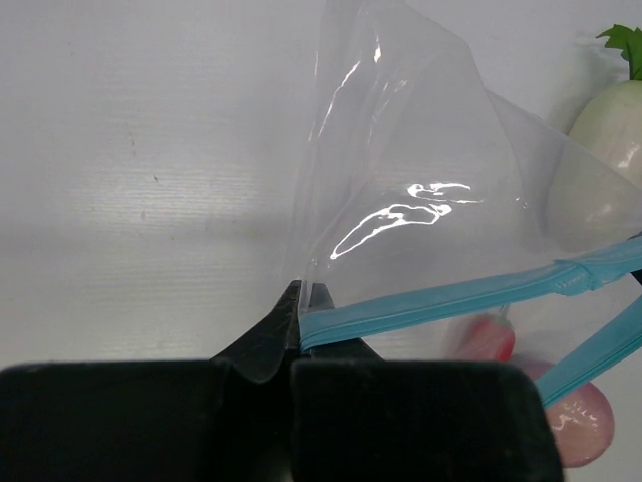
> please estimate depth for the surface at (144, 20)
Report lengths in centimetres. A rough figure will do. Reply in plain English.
Approximately 27 centimetres.
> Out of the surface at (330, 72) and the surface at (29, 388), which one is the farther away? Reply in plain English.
That would be the surface at (330, 72).
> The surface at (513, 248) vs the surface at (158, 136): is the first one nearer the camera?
no
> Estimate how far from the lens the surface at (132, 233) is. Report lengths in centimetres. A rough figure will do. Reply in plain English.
Approximately 28 centimetres.
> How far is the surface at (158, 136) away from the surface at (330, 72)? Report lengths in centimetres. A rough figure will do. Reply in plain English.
Around 13 centimetres, point to point.
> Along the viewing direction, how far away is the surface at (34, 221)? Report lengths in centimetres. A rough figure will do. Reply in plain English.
Around 27 centimetres.
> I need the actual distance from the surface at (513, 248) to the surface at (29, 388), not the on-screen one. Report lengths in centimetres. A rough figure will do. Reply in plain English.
Estimated: 34 centimetres.
